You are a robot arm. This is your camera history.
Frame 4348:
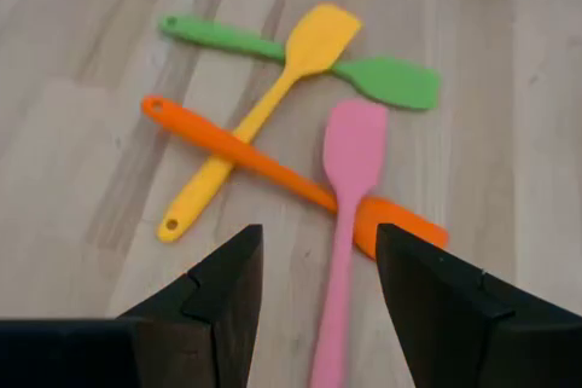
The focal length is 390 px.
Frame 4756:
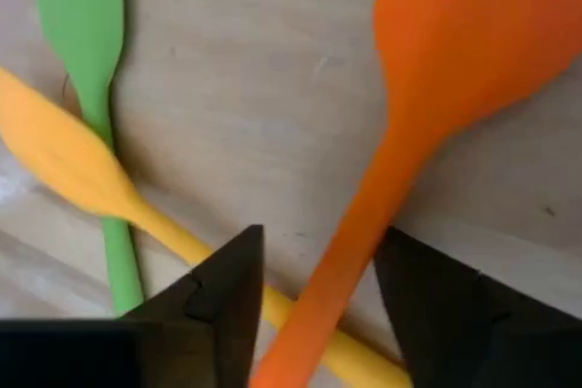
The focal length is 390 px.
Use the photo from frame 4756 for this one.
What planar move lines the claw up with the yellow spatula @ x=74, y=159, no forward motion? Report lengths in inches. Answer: Left by 3.7 in, up by 0.2 in.
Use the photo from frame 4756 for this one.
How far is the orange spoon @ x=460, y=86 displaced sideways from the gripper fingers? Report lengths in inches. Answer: Right by 1.2 in.
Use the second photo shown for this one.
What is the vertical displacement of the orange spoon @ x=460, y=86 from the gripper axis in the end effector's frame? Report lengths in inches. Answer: Up by 1.7 in.
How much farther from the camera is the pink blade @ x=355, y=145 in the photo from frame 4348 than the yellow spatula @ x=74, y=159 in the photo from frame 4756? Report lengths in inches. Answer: 3.6 in.
